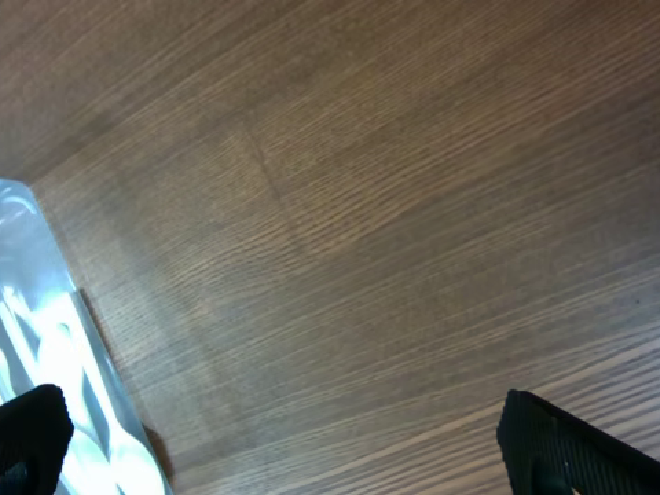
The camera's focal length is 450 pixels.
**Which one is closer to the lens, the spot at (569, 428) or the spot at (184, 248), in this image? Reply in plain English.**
The nearer one is the spot at (569, 428).

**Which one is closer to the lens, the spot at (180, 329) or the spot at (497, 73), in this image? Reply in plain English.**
The nearer one is the spot at (497, 73).

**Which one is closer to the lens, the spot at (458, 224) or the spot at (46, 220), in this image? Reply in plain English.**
The nearer one is the spot at (458, 224).

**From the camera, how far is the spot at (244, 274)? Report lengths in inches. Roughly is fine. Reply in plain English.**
I'd say 11 inches.

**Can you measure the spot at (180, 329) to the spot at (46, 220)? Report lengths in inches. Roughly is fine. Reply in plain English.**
Roughly 5 inches in a straight line.

